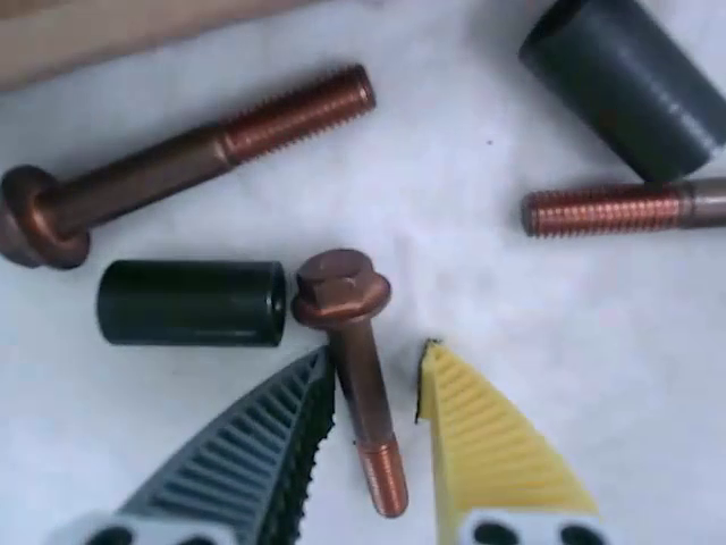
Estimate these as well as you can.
What's the distance from my viewpoint to the spot at pixel (67, 329)?
12.5 centimetres
What's the as-the-crow-flies distance from the spot at pixel (386, 298) to the spot at pixel (207, 53)?
6.1 centimetres
Find the depth of the spot at pixel (124, 256).
11.8 centimetres
Distance of the spot at pixel (216, 453) from camera < 5.7 centimetres?
no
What's the camera's distance to the spot at pixel (711, 142)?
9.1 centimetres
What depth would a depth sensor at the camera report for the spot at pixel (386, 298)?
10.7 centimetres
What's nearer the camera in this picture, the spot at pixel (207, 53) or the spot at pixel (652, 418)?
the spot at pixel (207, 53)
How far apart are the spot at pixel (216, 453) and the spot at pixel (711, 142) in real space, point to point?
10.5 centimetres
